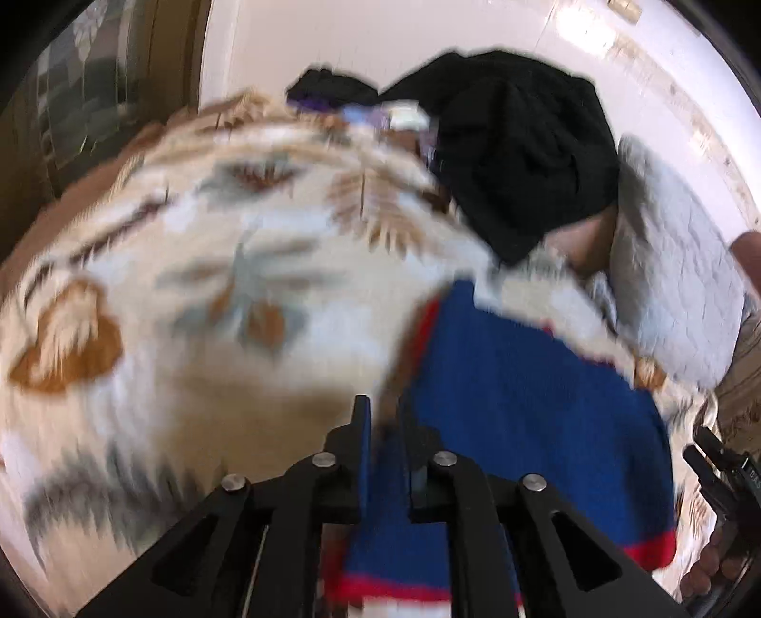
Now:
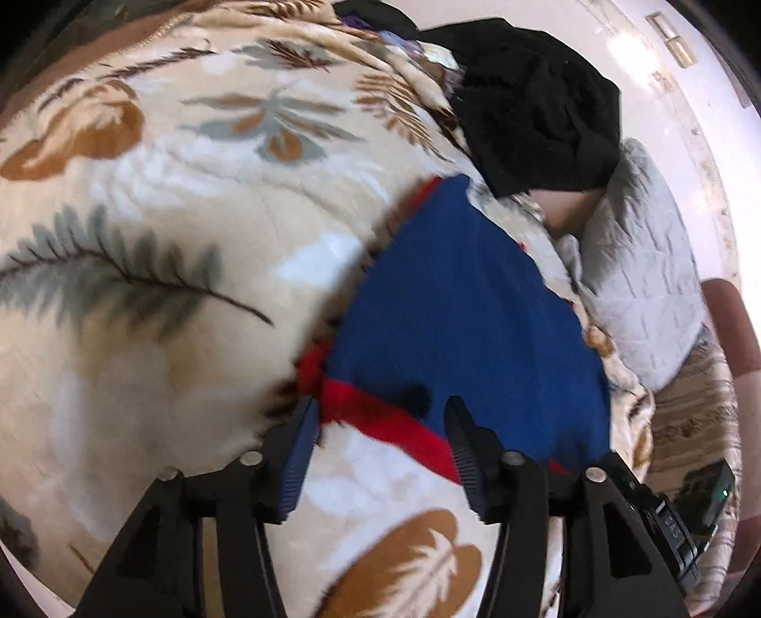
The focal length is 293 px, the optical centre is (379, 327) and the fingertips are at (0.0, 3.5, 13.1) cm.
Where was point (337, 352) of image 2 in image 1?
[354, 552]
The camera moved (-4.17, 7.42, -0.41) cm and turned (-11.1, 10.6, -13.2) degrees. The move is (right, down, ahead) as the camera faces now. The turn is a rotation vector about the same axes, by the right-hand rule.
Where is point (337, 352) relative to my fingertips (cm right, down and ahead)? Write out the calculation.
Same point in image 1: (354, 552)
Lens distortion: too large to triangulate
Estimated depth: about 13.7 cm
Right of the camera = (x - centre x) * depth / focal length = (337 - 379) * 13.7 / 293 = -2.0 cm
Down from the camera = (y - centre y) * depth / focal length = (352 - 327) * 13.7 / 293 = 1.2 cm
Offset = (right, down, depth) - fingertips = (-2.0, 1.2, 13.7) - (0.0, 3.5, 13.1) = (-2.0, -2.3, 0.6) cm
Is that point where the fingertips would close? no
